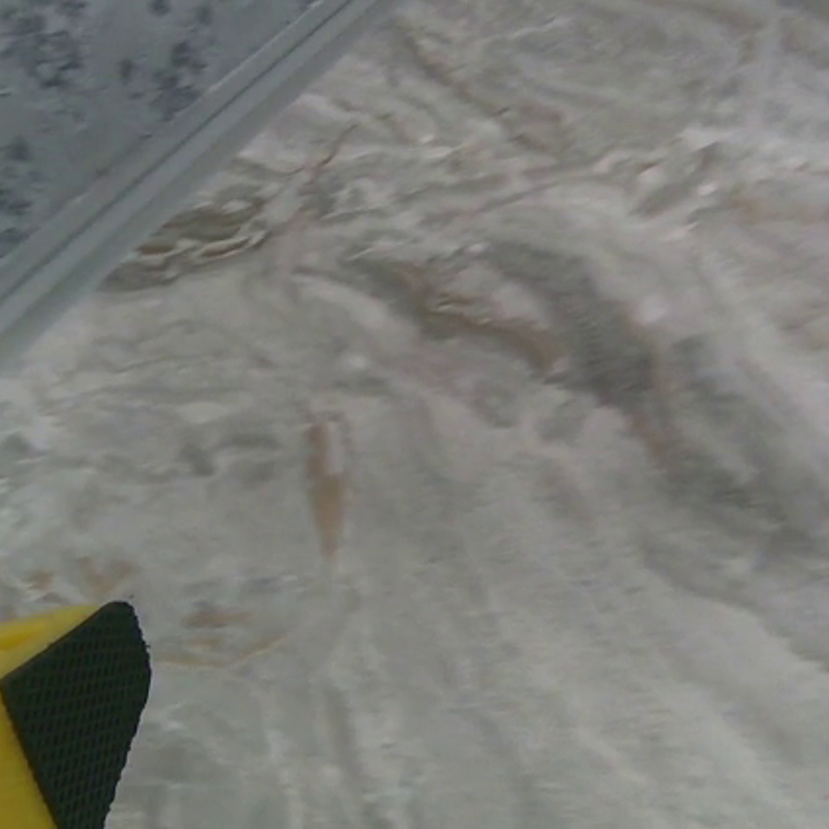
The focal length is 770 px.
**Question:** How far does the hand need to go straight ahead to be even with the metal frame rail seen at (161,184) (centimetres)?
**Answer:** ~24.8 cm

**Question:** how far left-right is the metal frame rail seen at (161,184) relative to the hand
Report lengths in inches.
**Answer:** 5.7 in left

